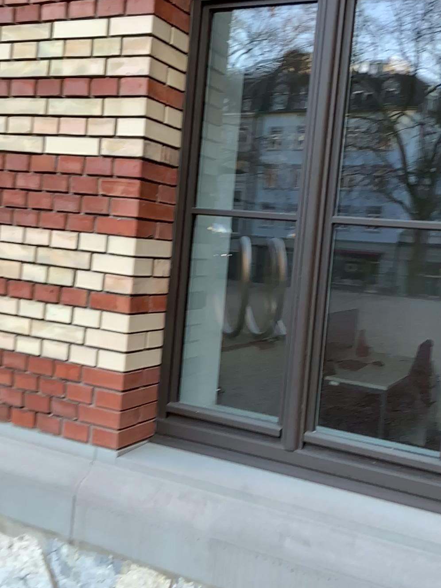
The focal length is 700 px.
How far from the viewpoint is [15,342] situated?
2772 millimetres

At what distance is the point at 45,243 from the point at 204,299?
2.47 ft

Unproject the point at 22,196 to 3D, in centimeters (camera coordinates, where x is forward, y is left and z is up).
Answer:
(274, 76, 38)

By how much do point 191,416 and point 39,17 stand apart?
64.2 inches

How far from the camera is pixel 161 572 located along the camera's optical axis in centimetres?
234

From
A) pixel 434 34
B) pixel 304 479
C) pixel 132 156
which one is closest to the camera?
pixel 304 479

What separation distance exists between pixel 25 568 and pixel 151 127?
1675 millimetres

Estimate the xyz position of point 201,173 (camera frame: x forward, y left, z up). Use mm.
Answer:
(2935, 79, 503)

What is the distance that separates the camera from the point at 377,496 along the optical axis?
2.25 meters

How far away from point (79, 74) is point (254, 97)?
7.63 feet

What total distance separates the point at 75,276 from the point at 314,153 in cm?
99

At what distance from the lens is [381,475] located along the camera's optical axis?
232 cm

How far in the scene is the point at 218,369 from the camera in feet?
10.7

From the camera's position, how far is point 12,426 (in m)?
2.81

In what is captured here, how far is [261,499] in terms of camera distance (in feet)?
7.50

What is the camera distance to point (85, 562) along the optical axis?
8.20ft

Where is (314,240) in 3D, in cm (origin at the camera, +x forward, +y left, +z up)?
(245, -33, 19)

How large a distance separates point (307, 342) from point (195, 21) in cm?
126

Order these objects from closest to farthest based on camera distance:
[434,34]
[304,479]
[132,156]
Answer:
[304,479], [132,156], [434,34]

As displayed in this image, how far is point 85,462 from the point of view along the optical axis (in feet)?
8.51

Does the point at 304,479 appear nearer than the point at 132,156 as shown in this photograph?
Yes

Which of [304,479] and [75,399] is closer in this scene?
[304,479]
